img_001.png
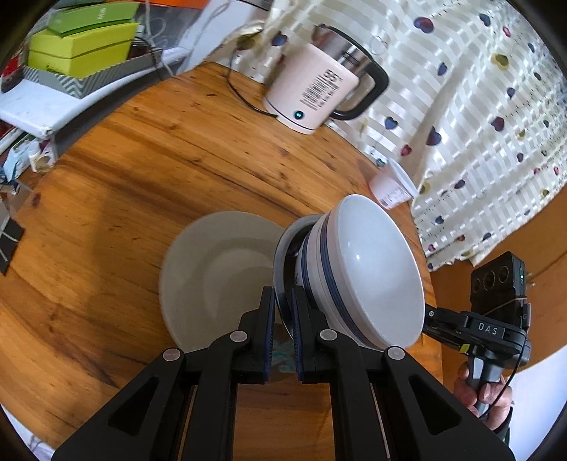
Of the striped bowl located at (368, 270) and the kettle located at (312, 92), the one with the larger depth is the kettle.
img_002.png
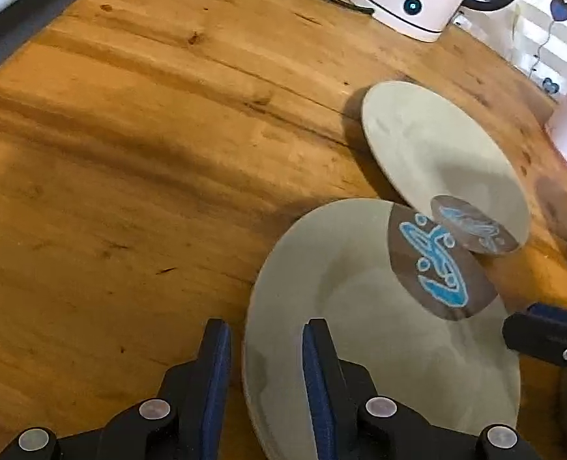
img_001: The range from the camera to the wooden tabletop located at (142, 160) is 197 millimetres.
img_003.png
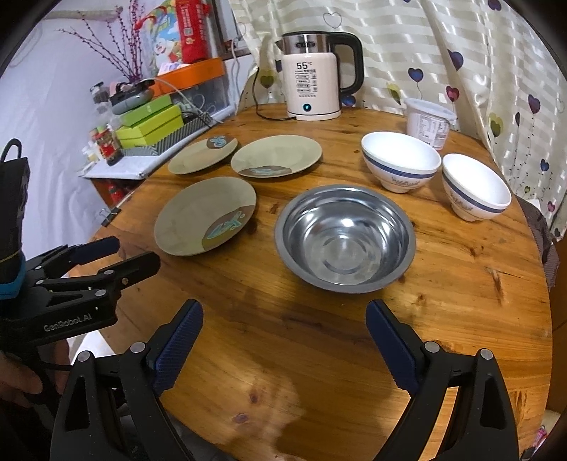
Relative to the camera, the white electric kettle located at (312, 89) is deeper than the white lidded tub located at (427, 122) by 113 millimetres.
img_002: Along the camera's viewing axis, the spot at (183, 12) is 263 millimetres out.
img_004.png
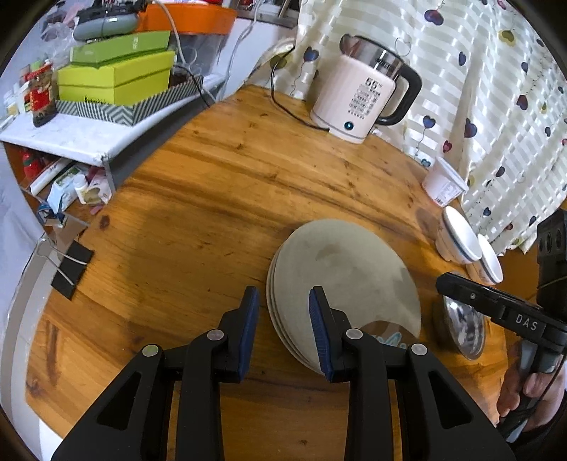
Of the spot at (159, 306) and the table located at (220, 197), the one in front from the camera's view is the spot at (159, 306).
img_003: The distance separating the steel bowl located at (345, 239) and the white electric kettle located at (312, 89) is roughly 402 millimetres.
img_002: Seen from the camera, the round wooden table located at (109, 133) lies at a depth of 184 millimetres.
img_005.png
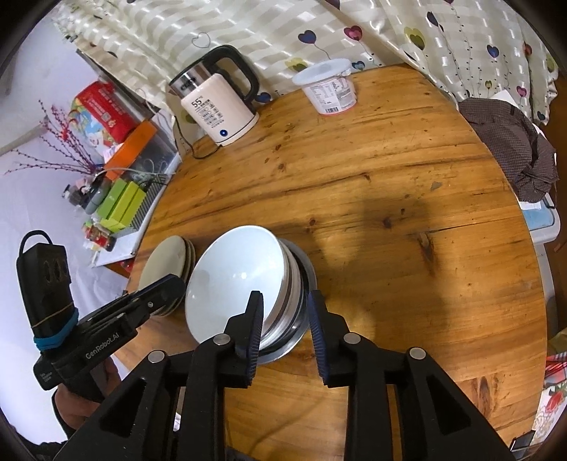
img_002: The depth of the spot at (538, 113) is 477 millimetres.
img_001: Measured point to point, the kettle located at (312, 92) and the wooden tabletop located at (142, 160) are 332 millimetres apart.
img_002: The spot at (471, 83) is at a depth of 405 millimetres.
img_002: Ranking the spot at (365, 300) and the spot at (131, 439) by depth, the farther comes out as the spot at (365, 300).
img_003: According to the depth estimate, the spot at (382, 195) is 210 millimetres from the camera.
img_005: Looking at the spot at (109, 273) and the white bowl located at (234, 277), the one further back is the spot at (109, 273).
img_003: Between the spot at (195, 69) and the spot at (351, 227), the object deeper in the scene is the spot at (195, 69).
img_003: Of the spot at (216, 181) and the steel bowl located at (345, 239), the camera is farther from the spot at (216, 181).
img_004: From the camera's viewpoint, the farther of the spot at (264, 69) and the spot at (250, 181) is the spot at (264, 69).
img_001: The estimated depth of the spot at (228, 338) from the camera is 76 millimetres.
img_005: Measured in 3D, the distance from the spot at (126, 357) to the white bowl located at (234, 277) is 405 millimetres.
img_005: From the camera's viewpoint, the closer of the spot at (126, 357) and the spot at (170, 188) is the spot at (126, 357).
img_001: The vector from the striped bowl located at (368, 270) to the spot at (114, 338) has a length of 212 millimetres.
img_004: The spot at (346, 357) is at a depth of 68 millimetres.
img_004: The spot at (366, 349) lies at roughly 66 millimetres from the camera.
